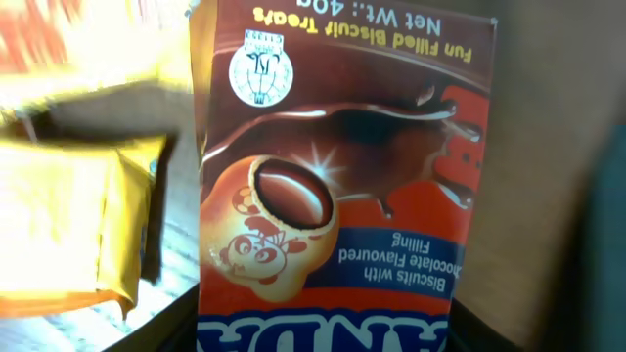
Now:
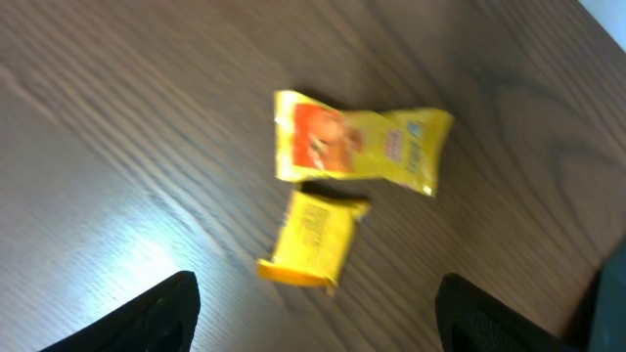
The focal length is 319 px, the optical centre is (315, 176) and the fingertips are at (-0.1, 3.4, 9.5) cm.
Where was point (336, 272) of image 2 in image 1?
[124, 271]
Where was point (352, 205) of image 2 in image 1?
[121, 144]
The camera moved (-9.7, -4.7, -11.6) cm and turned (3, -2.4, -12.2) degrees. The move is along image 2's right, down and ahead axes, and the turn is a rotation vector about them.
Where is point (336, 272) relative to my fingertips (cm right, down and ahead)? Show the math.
Same point in image 1: (124, 271)
Lens distortion: small
With the camera's turn undone = (124, 271) rotated by (-3, 2.4, 12.2) degrees = (122, 246)
Disparity in x = 122 - 336 = -214 px
Pixels from centre = 122 - 315 = -193 px
Depth = (focal length * move right - pixels from centre * move ahead) / disparity = (319 * (-9.7) - (-193) * (-11.6)) / (-214) = (-3094.3 - 2238.8) / (-214) = -5333.1 / (-214) = 24.9 cm
Right of the camera = (x - centre x) * depth / focal length = (336 - 315) * 24.9 / 319 = 1.6 cm
Down from the camera = (y - centre y) * depth / focal length = (272 - 176) * 24.9 / 319 = 7.5 cm
From the fingertips = (right, down, depth) - fingertips = (1.6, 7.5, 24.9) - (-0.1, 3.4, 9.5) = (1.7, 4.1, 15.4) cm
Between the fingers? no
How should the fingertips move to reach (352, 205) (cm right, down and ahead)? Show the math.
Same point in image 1: (121, 144)
Lens distortion: small
With the camera's turn undone = (121, 144) rotated by (-3, 2.4, 12.2) degrees = (149, 124)
Disparity in x = 149 - 352 = -203 px
Pixels from centre = 149 - 315 = -166 px
Depth = (focal length * move right - pixels from centre * move ahead) / disparity = (319 * (-9.7) - (-166) * (-11.6)) / (-203) = (-3094.3 - 1925.6) / (-203) = -5019.9 / (-203) = 24.7 cm
Right of the camera = (x - centre x) * depth / focal length = (352 - 315) * 24.7 / 319 = 2.9 cm
Down from the camera = (y - centre y) * depth / focal length = (205 - 176) * 24.7 / 319 = 2.2 cm
From the fingertips = (right, down, depth) - fingertips = (2.9, 2.2, 24.7) - (-0.1, 3.4, 9.5) = (3.0, -1.2, 15.2) cm
Between the fingers? no
